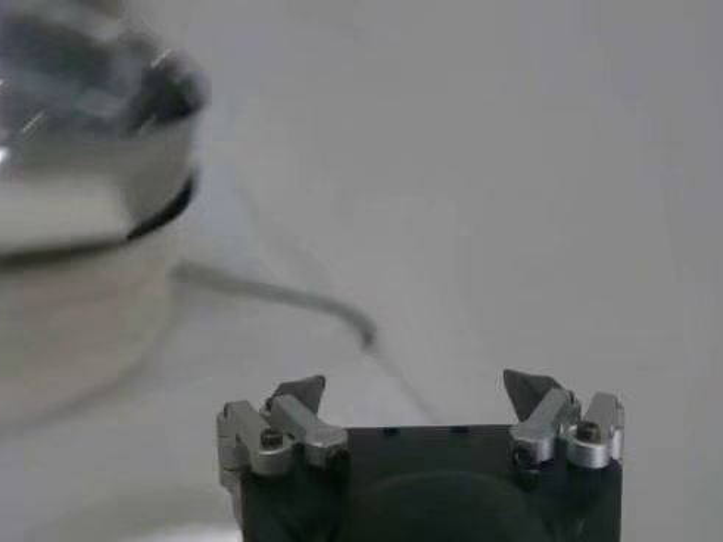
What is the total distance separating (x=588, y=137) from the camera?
0.386 meters

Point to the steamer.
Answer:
(31, 221)

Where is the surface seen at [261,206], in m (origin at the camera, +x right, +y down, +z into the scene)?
(-0.122, -0.079, 0.615)

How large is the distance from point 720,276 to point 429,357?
27.2cm

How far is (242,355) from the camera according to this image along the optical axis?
49.1 cm

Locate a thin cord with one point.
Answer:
[292,298]

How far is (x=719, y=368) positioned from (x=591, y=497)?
1.073 ft

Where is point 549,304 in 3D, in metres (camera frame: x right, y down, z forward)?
(0.172, 0.030, 0.429)

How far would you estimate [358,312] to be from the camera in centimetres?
56.1

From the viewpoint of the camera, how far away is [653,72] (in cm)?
35.2

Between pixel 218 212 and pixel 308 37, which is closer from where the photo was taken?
pixel 308 37

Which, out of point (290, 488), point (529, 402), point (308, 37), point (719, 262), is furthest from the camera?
point (308, 37)

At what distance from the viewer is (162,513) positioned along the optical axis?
0.342 m

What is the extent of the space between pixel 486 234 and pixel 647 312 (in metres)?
0.154

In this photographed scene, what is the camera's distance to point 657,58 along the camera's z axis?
0.349 metres

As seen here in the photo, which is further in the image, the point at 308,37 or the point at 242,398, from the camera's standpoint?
the point at 308,37

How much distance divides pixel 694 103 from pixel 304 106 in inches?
15.00

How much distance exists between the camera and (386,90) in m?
0.473

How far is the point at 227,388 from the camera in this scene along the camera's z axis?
1.479ft
